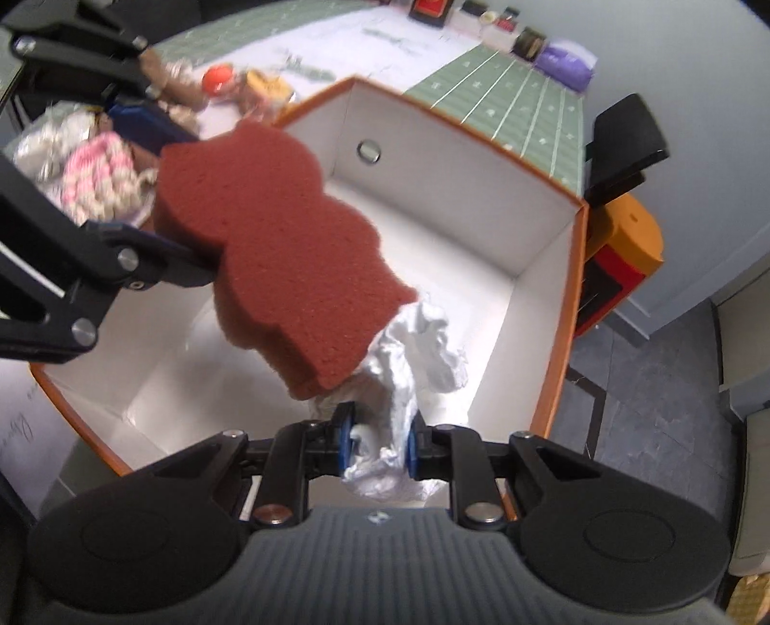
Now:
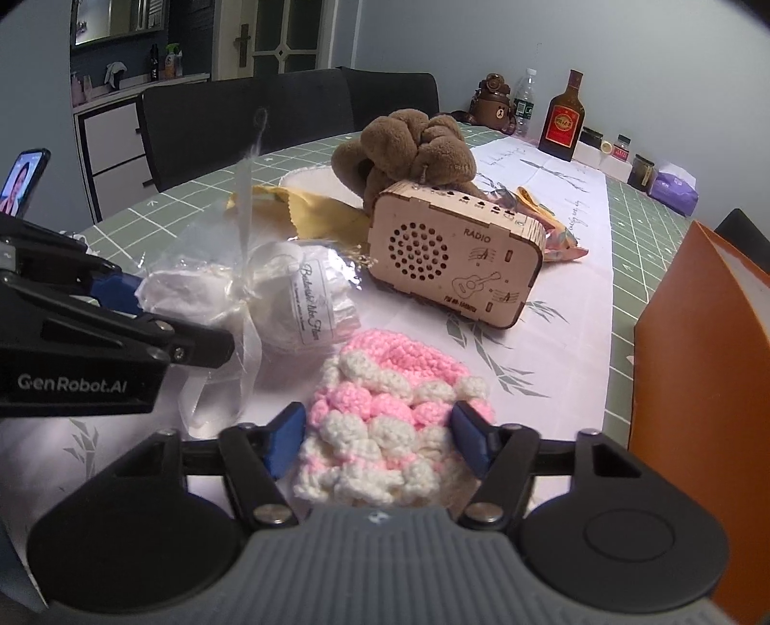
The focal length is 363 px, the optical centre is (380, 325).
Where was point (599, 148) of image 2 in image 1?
[478, 18]
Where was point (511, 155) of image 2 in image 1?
[357, 25]
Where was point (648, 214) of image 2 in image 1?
[501, 80]
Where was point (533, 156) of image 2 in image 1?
[389, 25]
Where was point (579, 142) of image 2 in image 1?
[457, 12]
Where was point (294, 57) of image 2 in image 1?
out of view
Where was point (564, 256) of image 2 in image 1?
hidden
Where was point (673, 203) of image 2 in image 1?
[561, 77]
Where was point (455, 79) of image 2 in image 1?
out of view
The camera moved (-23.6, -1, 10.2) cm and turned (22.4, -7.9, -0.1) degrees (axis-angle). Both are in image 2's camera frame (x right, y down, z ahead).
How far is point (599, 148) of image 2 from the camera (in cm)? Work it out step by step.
In image 1: (478, 18)
Lens distortion: too large to triangulate
Depth ≈ 78.5 cm
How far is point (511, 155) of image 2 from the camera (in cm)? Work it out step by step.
In image 1: (357, 25)
Lens distortion: too large to triangulate
Depth ≈ 67.4 cm
